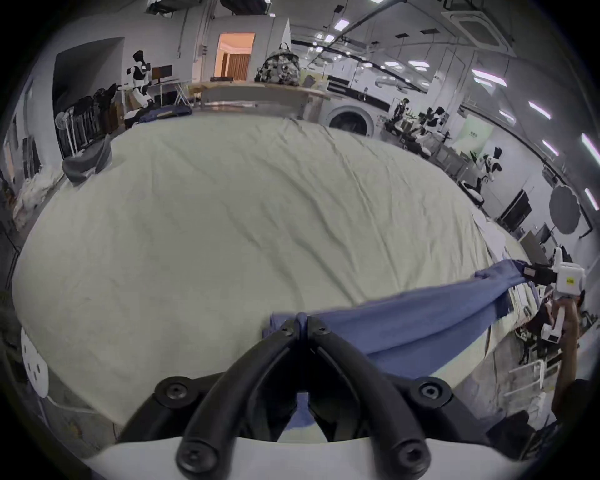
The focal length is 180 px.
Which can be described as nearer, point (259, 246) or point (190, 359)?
point (190, 359)

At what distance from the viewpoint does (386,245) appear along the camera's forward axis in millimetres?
320

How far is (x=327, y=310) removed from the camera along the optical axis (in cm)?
21.6

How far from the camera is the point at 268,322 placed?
0.19 metres

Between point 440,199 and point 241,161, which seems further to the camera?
point 440,199

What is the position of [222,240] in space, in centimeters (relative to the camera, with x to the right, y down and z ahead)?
(-10.9, 0.0, 23.6)

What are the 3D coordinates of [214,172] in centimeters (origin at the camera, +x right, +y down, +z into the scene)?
(-17.8, -14.1, 32.5)

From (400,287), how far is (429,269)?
0.372 ft

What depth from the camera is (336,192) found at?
0.39 m

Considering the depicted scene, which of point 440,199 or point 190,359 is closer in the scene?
point 190,359

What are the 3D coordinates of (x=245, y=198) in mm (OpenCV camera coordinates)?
(-97, -74, 299)

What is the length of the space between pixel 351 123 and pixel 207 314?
1.66 meters

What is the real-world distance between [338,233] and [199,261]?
0.739 feet

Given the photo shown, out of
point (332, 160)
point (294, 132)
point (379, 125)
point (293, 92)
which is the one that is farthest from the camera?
point (379, 125)

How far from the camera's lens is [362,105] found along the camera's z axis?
3.689 ft

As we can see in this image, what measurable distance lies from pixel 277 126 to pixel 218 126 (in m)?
0.23

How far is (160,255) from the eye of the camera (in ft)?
0.63

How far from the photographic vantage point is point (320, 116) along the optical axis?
122.7cm

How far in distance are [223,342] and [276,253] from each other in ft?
0.45

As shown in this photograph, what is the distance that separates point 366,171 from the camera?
0.51m

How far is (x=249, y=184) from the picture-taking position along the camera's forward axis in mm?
327

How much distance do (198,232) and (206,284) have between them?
0.273 ft

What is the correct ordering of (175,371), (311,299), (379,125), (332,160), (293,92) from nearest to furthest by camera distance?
(175,371), (311,299), (332,160), (293,92), (379,125)
